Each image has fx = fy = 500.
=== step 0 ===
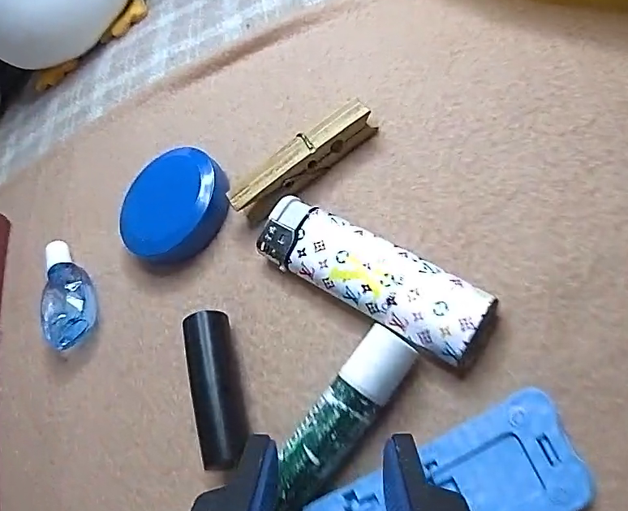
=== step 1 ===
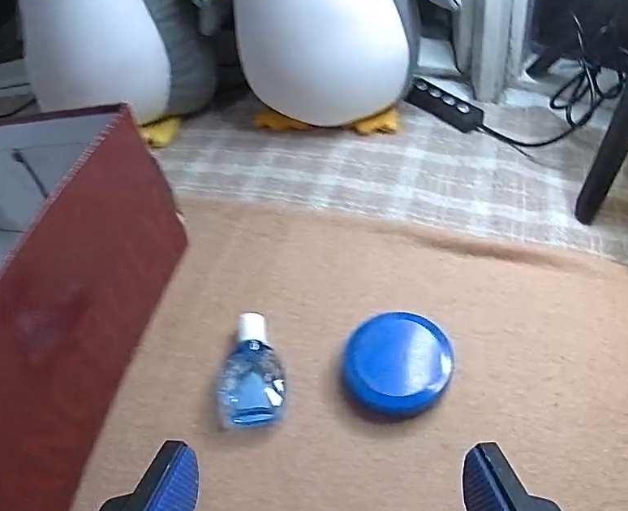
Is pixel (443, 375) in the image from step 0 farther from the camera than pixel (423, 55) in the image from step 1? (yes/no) no
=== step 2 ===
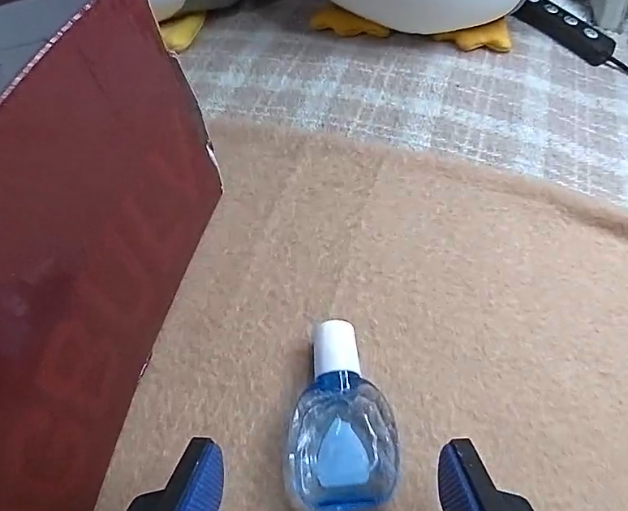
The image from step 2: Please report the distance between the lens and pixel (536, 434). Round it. 14 cm
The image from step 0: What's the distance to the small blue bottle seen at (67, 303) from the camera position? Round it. 20 cm
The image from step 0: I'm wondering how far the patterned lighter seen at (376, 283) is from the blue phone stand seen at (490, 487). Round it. 7 cm
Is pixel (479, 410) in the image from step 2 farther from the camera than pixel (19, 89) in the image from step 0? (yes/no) no
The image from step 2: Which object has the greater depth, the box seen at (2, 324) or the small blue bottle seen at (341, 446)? the small blue bottle
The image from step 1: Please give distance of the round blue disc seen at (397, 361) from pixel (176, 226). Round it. 15 cm
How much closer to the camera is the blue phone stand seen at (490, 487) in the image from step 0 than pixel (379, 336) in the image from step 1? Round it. 11 cm
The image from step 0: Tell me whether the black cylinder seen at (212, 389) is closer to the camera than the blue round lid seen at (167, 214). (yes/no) yes
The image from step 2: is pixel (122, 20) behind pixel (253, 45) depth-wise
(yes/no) no
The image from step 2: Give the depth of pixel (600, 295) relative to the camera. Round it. 16 cm
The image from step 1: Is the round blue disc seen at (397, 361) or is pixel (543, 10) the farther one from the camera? pixel (543, 10)
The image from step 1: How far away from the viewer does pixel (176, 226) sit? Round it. 28 cm
